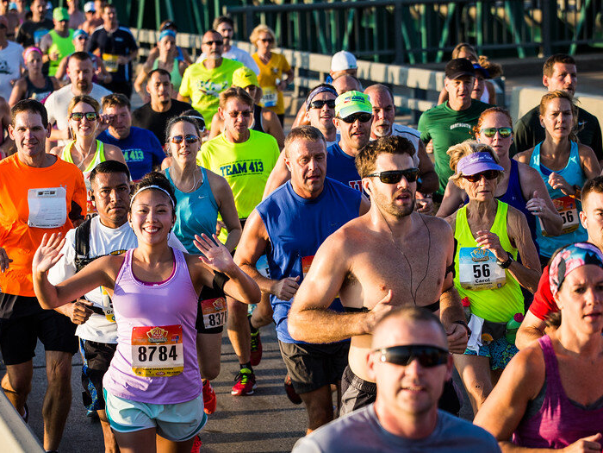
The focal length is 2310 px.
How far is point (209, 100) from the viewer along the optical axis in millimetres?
24738

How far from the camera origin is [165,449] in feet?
35.6

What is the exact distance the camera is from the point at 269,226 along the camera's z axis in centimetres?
1260

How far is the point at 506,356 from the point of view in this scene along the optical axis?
1246cm

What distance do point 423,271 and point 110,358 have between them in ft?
8.84

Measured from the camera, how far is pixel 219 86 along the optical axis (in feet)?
82.0

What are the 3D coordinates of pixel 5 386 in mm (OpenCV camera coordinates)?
(-1784, 961, 13919)

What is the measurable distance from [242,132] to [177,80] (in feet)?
45.9

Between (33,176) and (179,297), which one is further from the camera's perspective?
(33,176)

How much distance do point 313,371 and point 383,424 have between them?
579cm

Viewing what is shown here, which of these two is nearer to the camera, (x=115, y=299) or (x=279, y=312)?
(x=115, y=299)

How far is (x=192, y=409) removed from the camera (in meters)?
10.8

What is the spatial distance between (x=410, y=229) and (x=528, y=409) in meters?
2.43

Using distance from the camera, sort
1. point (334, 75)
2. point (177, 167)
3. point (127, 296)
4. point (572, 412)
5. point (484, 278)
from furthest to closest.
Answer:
point (334, 75), point (177, 167), point (484, 278), point (127, 296), point (572, 412)

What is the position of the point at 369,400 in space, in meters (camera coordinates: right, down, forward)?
(0.31, 0.79, 10.52)

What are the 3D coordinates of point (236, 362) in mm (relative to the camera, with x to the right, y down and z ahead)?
(-479, 1003, 17026)

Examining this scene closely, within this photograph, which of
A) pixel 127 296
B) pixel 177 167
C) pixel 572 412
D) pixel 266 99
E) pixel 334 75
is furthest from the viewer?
pixel 266 99

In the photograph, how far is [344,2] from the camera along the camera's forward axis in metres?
39.1

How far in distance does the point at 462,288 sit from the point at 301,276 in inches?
35.7

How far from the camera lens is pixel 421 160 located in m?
16.2

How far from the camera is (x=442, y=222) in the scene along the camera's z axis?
1064 cm

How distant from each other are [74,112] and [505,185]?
173 inches

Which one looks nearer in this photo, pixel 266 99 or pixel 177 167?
pixel 177 167
